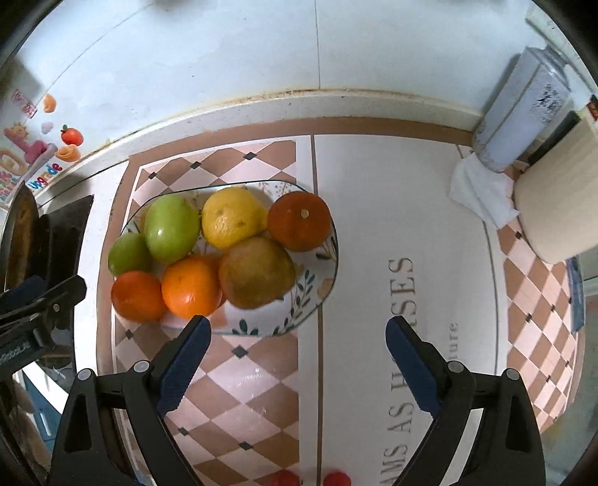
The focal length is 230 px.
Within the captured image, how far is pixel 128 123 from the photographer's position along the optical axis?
258 mm

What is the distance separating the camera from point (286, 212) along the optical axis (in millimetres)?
184

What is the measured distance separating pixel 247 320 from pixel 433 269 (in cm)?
20.7

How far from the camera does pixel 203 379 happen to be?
0.718 feet

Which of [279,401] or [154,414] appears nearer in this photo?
[154,414]

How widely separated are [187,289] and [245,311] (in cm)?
6.5

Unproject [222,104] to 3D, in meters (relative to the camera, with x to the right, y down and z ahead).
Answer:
(-0.106, -0.213, 0.267)

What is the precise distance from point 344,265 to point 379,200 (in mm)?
90

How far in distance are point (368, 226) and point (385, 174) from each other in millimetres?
78

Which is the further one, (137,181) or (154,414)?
(137,181)

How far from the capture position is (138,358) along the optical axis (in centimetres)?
23.0

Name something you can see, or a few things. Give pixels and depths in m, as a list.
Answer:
- bowl (261,325): 0.208 m
- desk (373,194): 0.257 m

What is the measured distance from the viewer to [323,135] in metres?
0.286

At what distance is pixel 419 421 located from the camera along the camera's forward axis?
0.602ft

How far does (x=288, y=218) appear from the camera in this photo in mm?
183

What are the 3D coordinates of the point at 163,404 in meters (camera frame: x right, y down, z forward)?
(-0.047, 0.053, 0.058)

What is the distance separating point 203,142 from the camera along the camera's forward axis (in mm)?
304

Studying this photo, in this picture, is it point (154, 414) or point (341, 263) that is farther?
point (341, 263)
